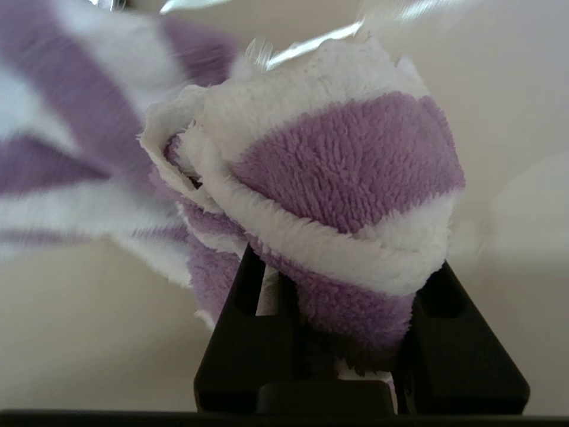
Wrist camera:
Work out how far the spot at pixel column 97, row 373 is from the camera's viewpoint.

Roughly 20.1 cm.

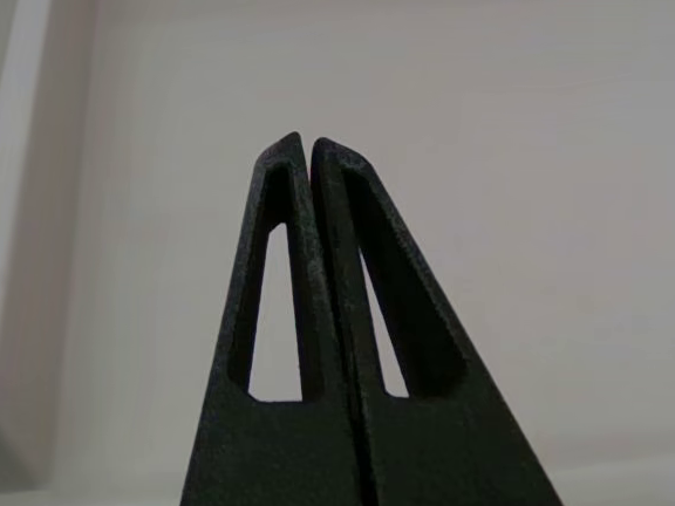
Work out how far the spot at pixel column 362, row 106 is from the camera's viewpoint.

Roughly 34.5 cm.

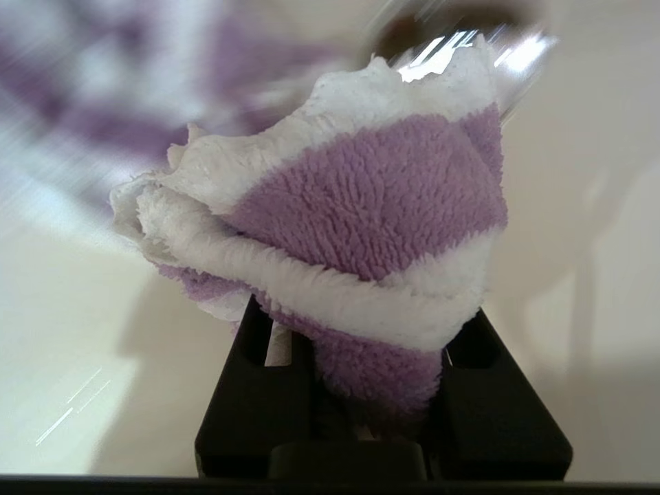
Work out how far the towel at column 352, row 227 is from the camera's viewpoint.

Roughly 8.2 cm.

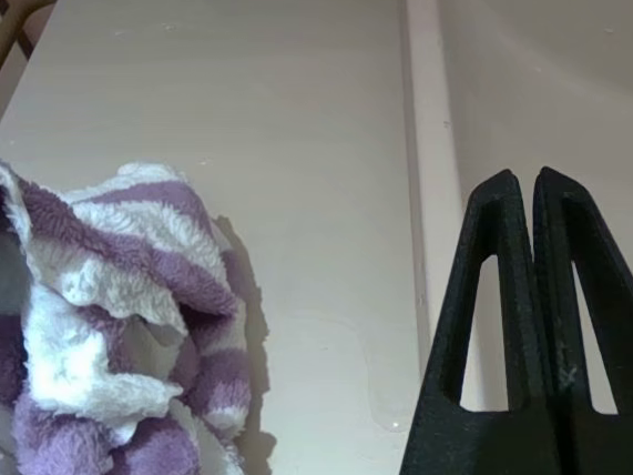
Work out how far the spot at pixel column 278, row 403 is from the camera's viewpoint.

Roughly 30.6 cm.

